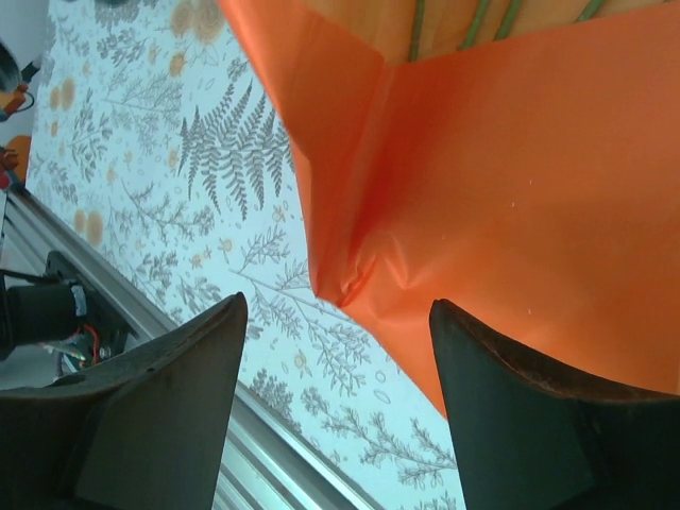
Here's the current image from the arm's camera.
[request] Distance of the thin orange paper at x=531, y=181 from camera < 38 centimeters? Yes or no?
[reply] Yes.
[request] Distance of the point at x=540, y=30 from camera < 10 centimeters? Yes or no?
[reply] No.
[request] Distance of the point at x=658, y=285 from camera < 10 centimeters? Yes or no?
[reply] No.
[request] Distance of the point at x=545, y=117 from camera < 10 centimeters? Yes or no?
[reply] No.
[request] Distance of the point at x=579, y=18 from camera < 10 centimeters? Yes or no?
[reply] No.
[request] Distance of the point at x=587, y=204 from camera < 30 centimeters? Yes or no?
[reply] Yes.
